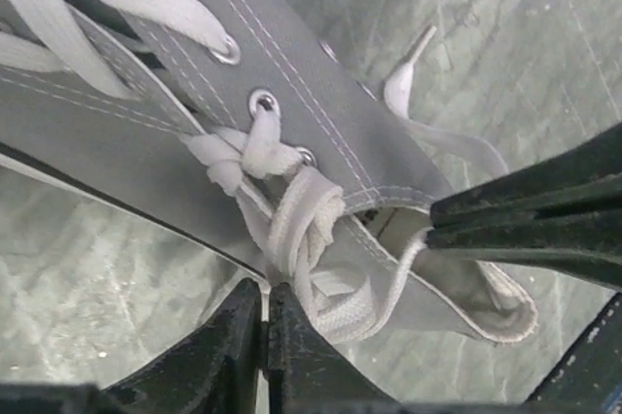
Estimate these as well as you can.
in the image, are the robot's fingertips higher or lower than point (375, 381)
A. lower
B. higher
B
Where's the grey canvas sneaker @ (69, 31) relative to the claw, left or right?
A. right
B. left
B
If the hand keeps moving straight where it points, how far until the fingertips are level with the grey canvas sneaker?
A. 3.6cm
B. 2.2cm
B
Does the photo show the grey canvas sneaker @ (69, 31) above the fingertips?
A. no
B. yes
B
